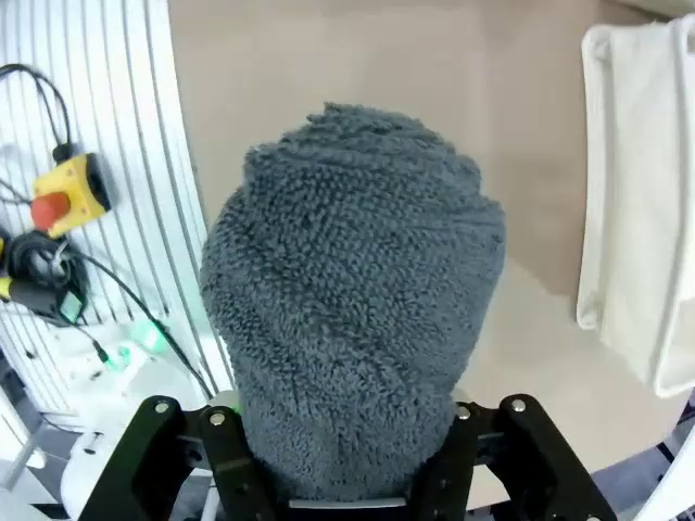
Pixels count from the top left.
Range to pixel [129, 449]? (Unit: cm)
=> 8.3 centimetres
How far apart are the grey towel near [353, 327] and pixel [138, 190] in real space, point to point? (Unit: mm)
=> 429 millimetres
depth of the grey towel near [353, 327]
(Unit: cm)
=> 8.3 centimetres
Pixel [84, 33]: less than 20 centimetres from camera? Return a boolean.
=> false
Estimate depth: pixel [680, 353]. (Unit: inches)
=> 10.4 inches
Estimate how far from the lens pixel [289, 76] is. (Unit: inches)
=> 9.9 inches
